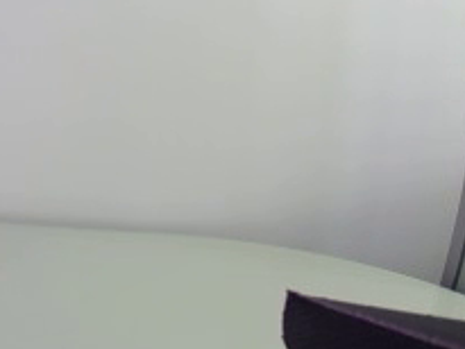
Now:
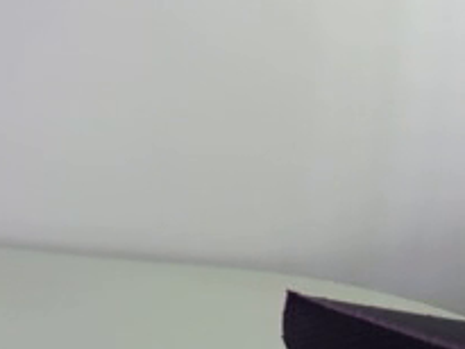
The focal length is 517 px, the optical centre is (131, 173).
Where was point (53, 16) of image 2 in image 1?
out of view
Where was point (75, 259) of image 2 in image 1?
[21, 230]
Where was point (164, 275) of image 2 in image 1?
[110, 243]
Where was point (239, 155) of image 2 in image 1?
[184, 122]
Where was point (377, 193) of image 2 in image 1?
[325, 160]
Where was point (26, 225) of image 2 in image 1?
out of view
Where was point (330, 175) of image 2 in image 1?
[276, 142]
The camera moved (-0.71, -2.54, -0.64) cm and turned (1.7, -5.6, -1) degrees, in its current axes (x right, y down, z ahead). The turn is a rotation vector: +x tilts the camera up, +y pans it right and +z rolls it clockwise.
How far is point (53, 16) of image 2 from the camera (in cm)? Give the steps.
Match in image 1: out of view, so can't triangulate
Depth by eye ≈ 76.7 cm
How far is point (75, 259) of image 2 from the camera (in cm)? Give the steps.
Match in image 1: (21, 230)
Lens distortion: small
With the camera's turn undone = (21, 230) rotated by (-1.7, 5.6, 1) degrees = (72, 243)
Disparity in y = 243 − 259 = -16 px
Pixels from centre = 243 − 173 = 70 px
Depth = (focal length × move down − pixels from centre × move ahead) / disparity = (517 × (-2.54) − 70 × (-0.64)) / (-16) = (-1313.18 − (-44.8)) / (-16) = -1268.38 / (-16) = 79.3 cm
